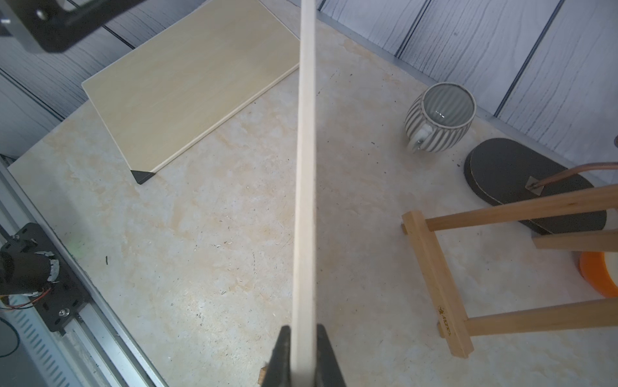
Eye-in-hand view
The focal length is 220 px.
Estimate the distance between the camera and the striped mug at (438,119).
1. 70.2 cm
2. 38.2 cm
2
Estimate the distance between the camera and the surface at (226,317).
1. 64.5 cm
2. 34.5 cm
2
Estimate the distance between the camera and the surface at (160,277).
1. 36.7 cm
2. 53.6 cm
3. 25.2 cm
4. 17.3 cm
1
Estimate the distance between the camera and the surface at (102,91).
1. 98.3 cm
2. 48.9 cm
2
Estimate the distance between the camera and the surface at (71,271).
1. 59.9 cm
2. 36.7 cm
2
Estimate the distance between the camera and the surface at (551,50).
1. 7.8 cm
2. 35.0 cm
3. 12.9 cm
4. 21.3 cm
2
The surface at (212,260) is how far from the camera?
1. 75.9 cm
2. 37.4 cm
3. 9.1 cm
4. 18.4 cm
2
